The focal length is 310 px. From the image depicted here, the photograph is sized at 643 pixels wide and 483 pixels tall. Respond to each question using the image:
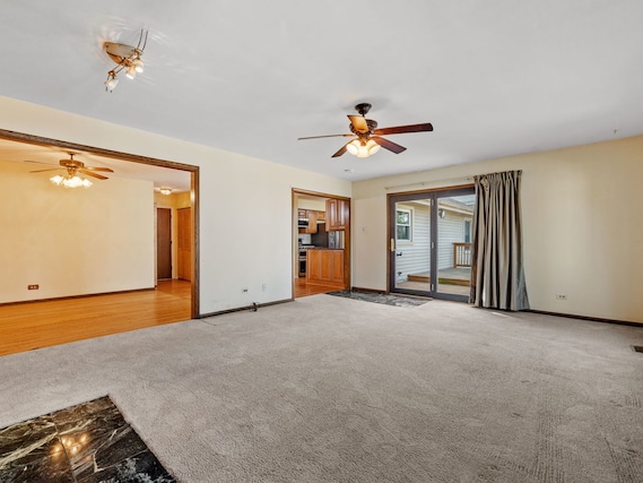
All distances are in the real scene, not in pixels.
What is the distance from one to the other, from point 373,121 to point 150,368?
10.9ft

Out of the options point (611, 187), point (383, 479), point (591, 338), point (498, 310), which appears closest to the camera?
point (383, 479)

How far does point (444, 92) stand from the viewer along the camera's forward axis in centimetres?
311

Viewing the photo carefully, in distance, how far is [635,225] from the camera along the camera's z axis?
4.45m

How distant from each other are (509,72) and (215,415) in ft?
11.8

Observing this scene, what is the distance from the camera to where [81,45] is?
2332 millimetres

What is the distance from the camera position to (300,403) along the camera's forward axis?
2299mm

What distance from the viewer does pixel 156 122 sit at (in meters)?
3.86

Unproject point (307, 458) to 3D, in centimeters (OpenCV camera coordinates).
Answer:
(-8, 118, 171)

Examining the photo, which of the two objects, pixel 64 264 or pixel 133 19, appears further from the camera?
pixel 64 264

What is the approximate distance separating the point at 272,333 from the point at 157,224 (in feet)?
22.7

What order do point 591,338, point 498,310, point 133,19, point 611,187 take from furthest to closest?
point 498,310 → point 611,187 → point 591,338 → point 133,19

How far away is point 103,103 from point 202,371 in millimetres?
2978

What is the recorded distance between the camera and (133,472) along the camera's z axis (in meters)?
1.60

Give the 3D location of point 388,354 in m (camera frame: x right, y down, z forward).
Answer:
(0.69, 1.18, 3.31)

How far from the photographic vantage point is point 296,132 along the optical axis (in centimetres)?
422

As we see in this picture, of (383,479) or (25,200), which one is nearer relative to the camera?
(383,479)

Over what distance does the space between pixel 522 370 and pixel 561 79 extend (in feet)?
8.75

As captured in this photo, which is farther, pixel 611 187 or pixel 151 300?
pixel 151 300

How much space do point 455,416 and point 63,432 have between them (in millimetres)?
2528

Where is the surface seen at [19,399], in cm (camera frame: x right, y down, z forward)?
(-227, 119, 231)

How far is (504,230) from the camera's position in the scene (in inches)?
213

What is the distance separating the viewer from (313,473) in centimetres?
160
